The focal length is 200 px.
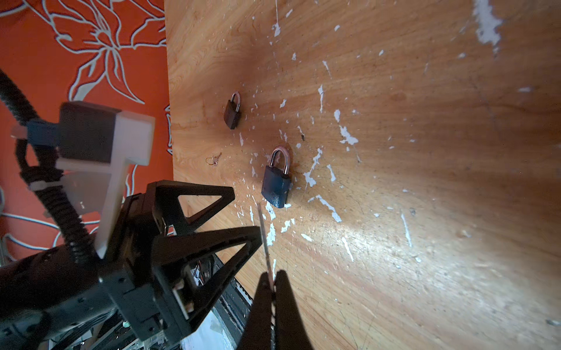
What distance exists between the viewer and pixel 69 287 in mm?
129

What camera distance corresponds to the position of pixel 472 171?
106 millimetres

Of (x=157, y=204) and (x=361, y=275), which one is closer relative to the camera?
(x=361, y=275)

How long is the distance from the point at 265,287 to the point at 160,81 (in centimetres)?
78.4

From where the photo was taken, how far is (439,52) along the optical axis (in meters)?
0.113

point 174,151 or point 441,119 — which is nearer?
point 441,119

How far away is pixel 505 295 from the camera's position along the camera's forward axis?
0.328ft

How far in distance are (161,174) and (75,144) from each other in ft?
2.220

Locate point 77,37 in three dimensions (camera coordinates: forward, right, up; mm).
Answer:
(543, -544, 343)

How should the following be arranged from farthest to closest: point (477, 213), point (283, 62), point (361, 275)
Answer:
point (283, 62)
point (361, 275)
point (477, 213)

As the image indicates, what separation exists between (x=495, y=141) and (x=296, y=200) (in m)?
0.152

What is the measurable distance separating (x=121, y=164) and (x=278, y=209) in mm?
162

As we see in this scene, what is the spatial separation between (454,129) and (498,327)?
100 mm

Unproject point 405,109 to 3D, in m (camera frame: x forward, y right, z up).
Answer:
(0.128, 0.086, 0.036)

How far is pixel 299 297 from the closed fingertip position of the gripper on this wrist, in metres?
0.155

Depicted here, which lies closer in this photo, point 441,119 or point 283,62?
point 441,119

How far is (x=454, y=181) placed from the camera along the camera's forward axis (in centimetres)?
11.2

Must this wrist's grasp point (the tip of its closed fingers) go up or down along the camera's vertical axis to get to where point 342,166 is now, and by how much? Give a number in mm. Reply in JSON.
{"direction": "up", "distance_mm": 53}

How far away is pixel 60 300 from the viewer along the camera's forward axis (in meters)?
0.126

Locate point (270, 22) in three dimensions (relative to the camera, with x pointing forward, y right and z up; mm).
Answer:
(227, -5, 160)

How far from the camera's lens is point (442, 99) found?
0.372 ft

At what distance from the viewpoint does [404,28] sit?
12.5 centimetres

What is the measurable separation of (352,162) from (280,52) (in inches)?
5.56

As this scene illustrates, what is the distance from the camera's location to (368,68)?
0.474 feet

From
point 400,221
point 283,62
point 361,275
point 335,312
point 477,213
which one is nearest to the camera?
point 477,213

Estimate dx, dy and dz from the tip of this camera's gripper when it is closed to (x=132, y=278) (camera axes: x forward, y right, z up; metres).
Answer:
(0.028, -0.087, -0.013)

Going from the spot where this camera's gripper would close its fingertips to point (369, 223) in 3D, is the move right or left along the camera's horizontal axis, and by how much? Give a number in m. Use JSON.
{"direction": "right", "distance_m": 0.075}
